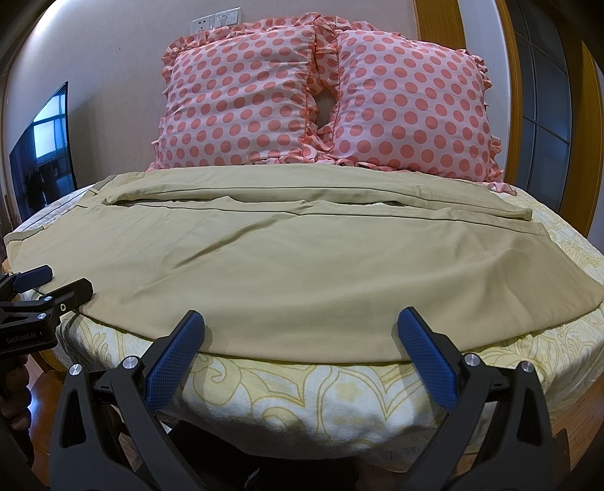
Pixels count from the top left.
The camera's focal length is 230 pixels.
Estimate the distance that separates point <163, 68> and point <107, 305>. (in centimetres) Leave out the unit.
79.5
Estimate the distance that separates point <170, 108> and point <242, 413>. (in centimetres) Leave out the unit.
68.3
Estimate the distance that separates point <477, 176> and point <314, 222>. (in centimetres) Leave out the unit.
42.4
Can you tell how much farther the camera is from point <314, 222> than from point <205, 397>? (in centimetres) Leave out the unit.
14.1
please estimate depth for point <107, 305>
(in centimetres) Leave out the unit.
11.7
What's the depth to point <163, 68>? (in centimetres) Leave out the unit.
49.5
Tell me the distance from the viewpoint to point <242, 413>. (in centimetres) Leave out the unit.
7.6
